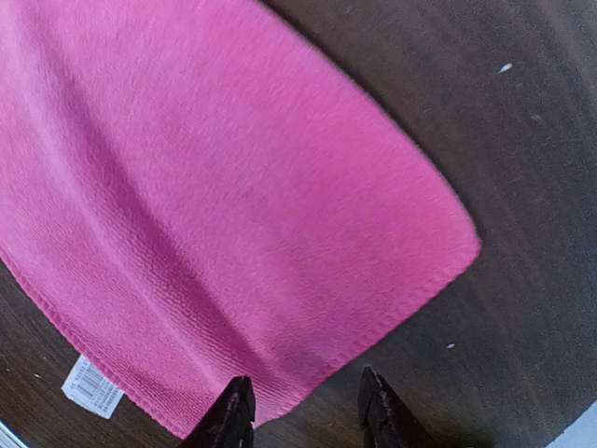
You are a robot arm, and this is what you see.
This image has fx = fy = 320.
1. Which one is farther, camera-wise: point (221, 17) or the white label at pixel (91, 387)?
the white label at pixel (91, 387)
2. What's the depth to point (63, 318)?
4.2 inches
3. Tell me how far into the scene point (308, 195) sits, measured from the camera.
3.9 inches
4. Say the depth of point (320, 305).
4.2 inches
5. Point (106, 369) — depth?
4.3 inches
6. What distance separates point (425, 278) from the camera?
4.2 inches
